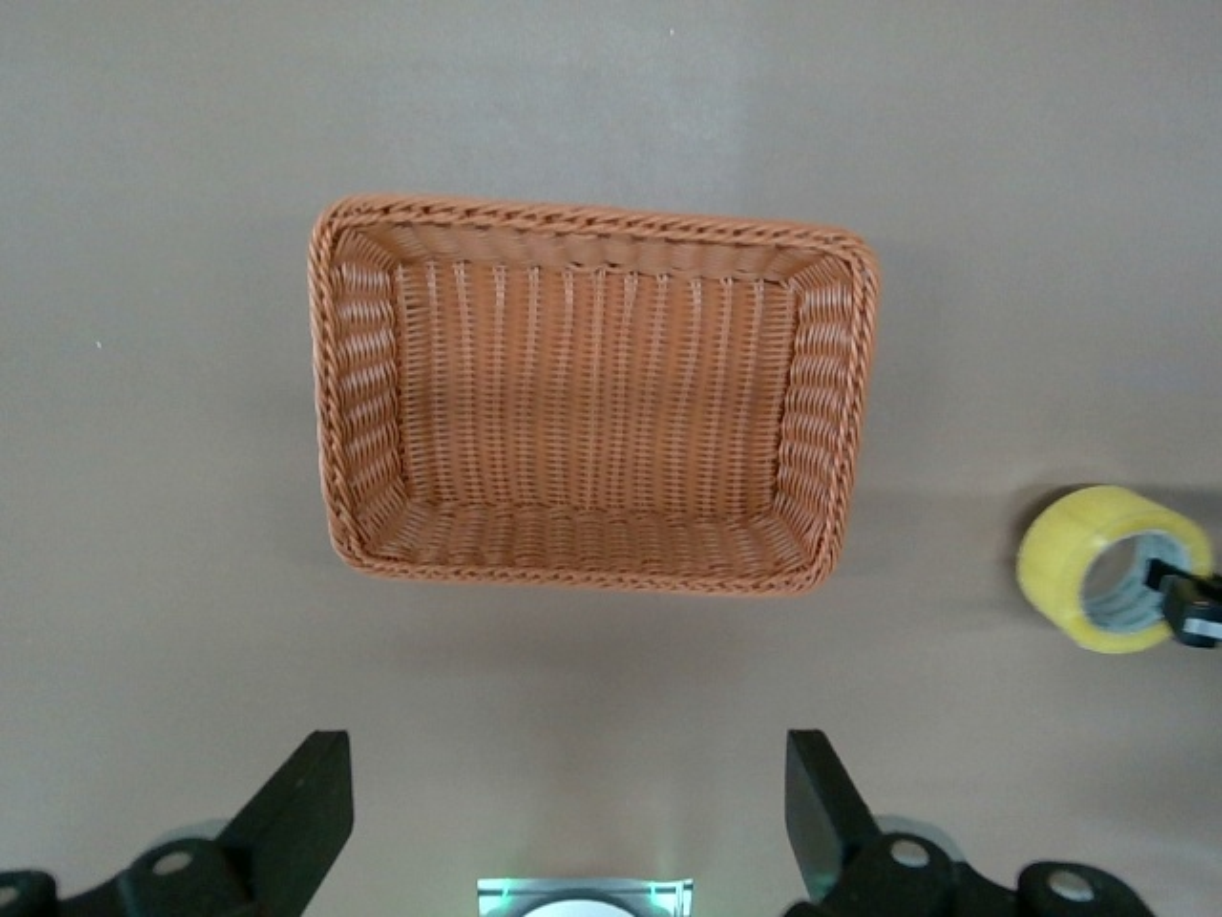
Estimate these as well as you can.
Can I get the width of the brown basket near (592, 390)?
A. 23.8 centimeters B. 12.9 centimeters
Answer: A.
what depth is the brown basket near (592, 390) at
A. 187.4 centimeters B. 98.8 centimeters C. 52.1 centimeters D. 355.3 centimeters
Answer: C.
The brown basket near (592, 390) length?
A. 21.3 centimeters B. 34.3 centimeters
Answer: B.
